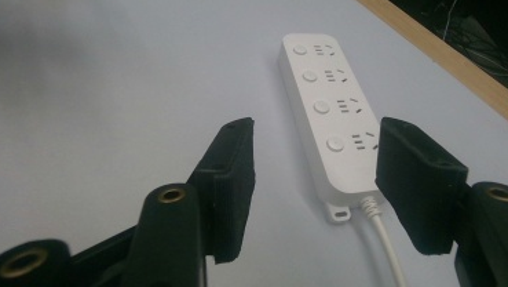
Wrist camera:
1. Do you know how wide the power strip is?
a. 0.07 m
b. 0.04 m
a.
